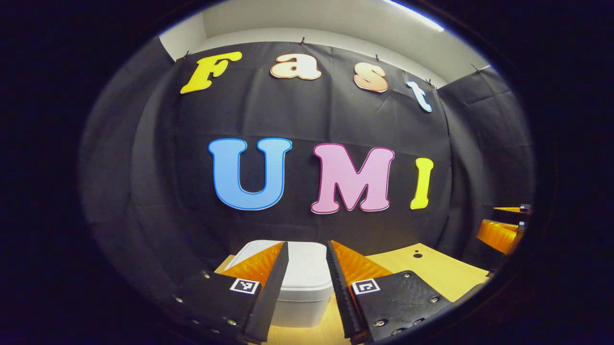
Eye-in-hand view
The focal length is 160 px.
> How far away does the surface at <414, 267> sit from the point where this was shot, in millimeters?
483 millimeters.
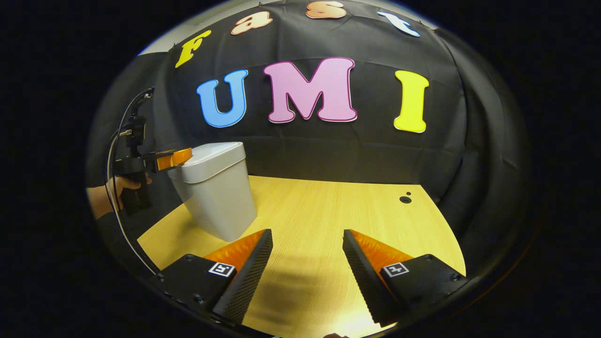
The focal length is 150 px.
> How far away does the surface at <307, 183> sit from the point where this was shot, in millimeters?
808 millimeters.
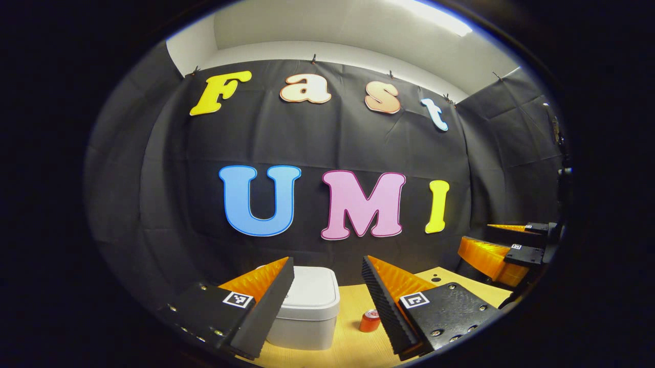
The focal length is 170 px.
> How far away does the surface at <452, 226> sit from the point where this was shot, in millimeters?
708 millimeters.
